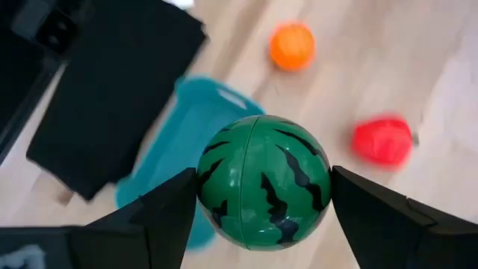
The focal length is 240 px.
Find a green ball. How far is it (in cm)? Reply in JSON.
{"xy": [264, 181], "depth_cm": 8.8}
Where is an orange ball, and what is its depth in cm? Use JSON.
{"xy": [293, 42], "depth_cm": 26.2}
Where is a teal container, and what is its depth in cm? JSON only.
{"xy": [211, 105], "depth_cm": 28.3}
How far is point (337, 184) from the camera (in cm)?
9.5
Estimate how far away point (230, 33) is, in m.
0.296
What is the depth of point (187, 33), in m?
0.279
